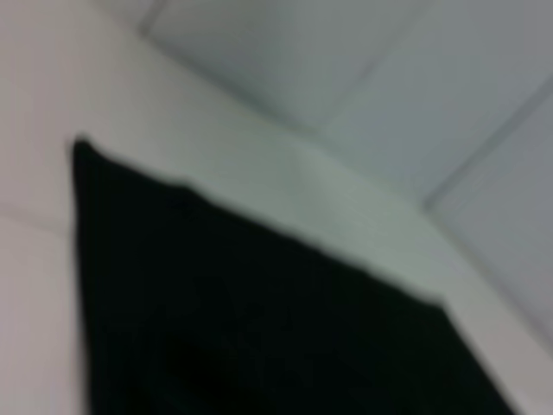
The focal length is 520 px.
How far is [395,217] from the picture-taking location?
0.926 m

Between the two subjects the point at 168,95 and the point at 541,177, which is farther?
the point at 541,177

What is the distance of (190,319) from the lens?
33.3 centimetres

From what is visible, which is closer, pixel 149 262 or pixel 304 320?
pixel 149 262

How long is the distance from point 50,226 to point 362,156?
2.763 ft

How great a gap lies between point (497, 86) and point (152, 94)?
29.45 inches

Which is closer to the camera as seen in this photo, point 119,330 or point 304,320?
point 119,330

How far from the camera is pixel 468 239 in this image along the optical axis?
111.2cm

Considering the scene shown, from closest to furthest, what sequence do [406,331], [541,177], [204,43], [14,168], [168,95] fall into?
[14,168] < [406,331] < [168,95] < [204,43] < [541,177]

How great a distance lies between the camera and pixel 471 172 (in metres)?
1.161

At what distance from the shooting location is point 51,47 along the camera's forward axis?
0.544m

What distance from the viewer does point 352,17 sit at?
90.9 cm

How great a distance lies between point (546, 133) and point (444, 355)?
69.5 centimetres

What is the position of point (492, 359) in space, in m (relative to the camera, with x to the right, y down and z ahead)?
(0.278, 0.185, 0.665)

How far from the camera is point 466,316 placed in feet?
2.406

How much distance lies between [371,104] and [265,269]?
65.3cm

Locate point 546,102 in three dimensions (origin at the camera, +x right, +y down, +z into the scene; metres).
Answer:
(0.564, -0.222, 1.087)

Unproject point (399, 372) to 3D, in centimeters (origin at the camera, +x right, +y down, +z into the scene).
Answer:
(11.3, 14.2, 46.6)

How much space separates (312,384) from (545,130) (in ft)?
3.021

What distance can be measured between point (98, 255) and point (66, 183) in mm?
72

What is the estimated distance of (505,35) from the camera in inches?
39.40

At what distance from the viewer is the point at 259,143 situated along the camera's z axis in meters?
0.756

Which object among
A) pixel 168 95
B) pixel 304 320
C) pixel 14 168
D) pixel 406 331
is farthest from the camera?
pixel 168 95
